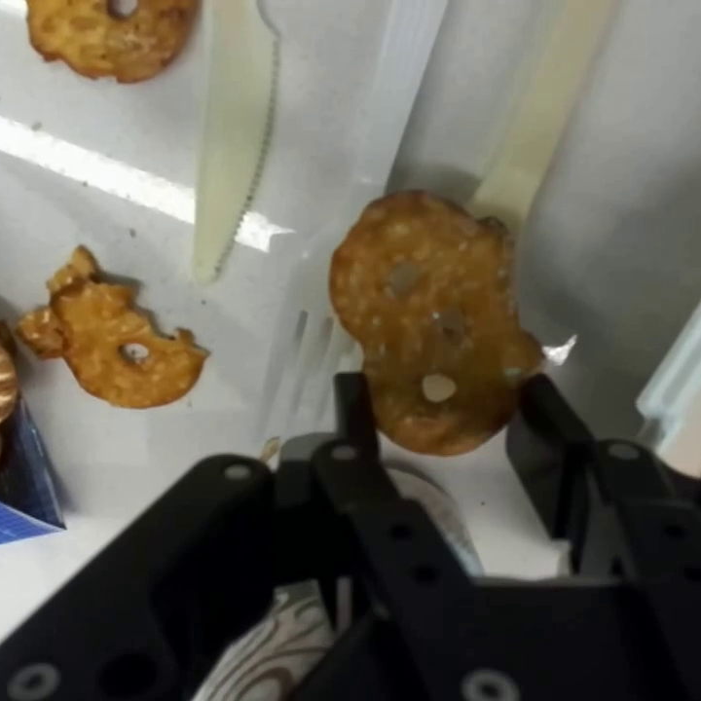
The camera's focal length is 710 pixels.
In reality, the pretzel crisp is 4 cm wide.
The z-distance from the camera to the pretzel crisp is 16 cm.
In the real world, the longest dimension of the pretzel crisp is about 6 cm.
